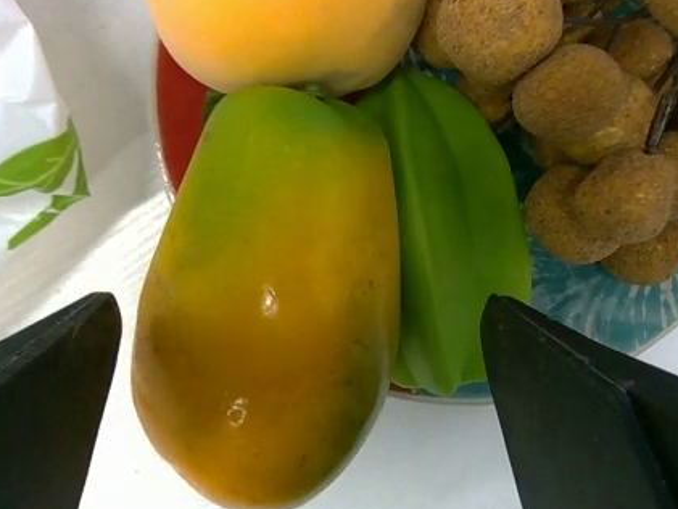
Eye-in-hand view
Is the mango-like fruit at (274,321) too wide to be grasped by fingers that can open only to 4 cm? -> yep
Is the round plate at (627,295) a place that the mango-like fruit at (274,321) reaches by moving closer to the camera or farther from the camera? -> farther
Moving the green ribbed fruit at (458,240) horizontally to reach the mango-like fruit at (274,321): right or left? -> left
